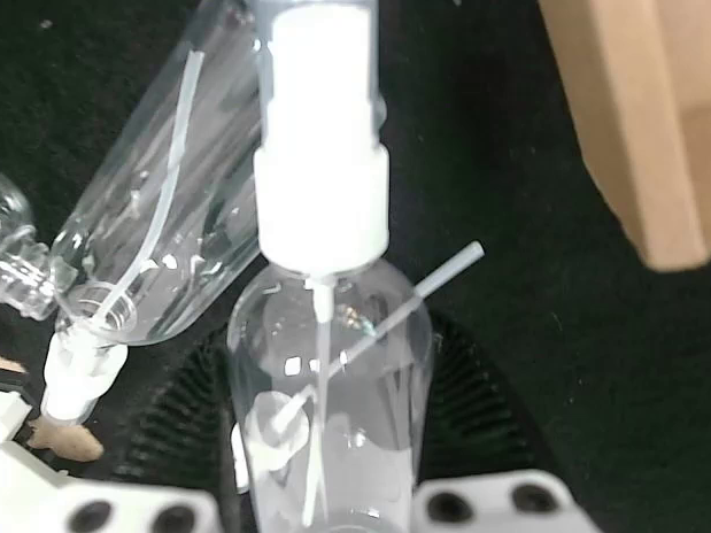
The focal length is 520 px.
Tell me how far into the scene the point at [438, 229] sits, measured from the camera.
(A) 76 millimetres
(B) 144 millimetres
(C) 40 millimetres
Answer: B
What is the depth value of the point at [423, 261]?
(A) 38 millimetres
(B) 300 millimetres
(C) 150 millimetres
(D) 75 millimetres
Answer: C
need distance the point at [703, 514] to the point at [438, 229]
(A) 154 millimetres
(B) 467 millimetres
(C) 268 millimetres
(D) 89 millimetres
Answer: A
In three-dimensional space, how far apart are the point at [177, 168] and the point at [249, 205]? No need to be exact.
Answer: 21 millimetres.
i need the depth for the point at [703, 514]
(A) 118 millimetres
(B) 194 millimetres
(C) 71 millimetres
Answer: B
